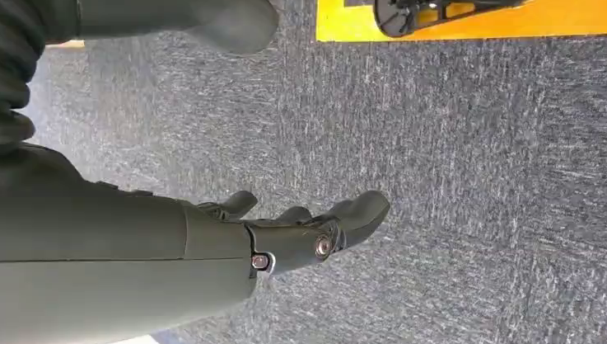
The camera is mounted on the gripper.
(1) For this image, determine the depth of point (497, 318). Tell me briefly.
Solution: Point (497, 318) sits about 0.607 metres away.
(2) What is the distance between the camera and point (593, 269)? Tell me briefly.
Solution: 0.512 metres, roughly.
(3) Say how far point (497, 318) is from point (112, 151). Tell me briefly.
Solution: 1.395 metres or so.
(4) please estimate depth for point (320, 305)
Tell me briefly.
Solution: Close to 0.854 metres.
